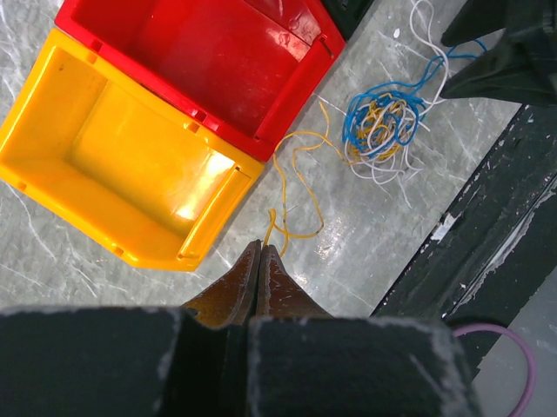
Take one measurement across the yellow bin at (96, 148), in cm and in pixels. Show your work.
Physical span ≈ 11.8 cm
Edge pixels: (74, 225), (158, 98)
Span in pixels = sqrt((158 - 74)^2 + (225 - 98)^2) = 152 px
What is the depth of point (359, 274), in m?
0.34
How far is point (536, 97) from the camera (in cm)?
22.8
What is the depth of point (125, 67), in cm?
24.3
